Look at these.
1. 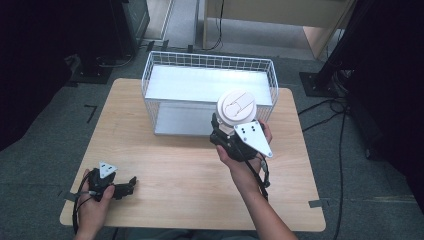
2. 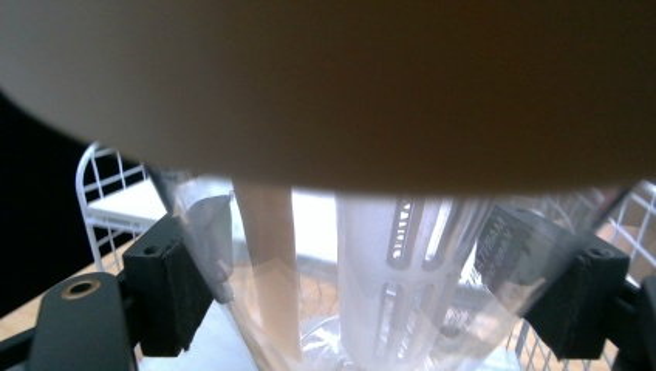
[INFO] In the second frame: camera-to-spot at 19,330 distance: 40.6 cm.
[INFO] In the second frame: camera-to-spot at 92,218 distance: 28.1 cm.
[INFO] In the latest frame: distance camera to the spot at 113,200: 29.1 cm.
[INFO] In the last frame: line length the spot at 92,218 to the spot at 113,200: 2.2 cm.
